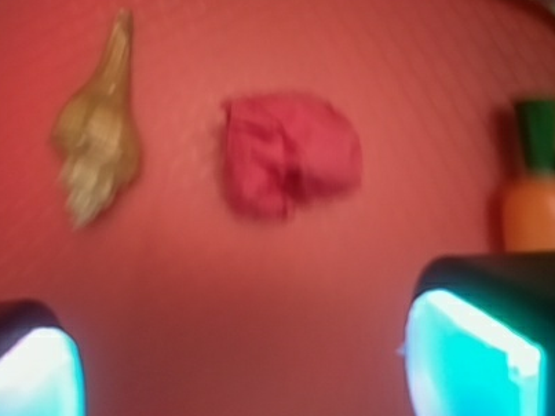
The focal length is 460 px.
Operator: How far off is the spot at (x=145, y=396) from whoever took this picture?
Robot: 17.1 cm
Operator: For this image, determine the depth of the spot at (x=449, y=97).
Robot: 19.0 cm
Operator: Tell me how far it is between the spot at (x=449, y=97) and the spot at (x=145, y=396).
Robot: 17.0 cm
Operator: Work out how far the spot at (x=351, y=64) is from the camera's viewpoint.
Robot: 18.5 cm
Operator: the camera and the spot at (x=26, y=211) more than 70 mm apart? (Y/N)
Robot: Y
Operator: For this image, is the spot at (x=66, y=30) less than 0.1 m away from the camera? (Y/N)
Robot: N
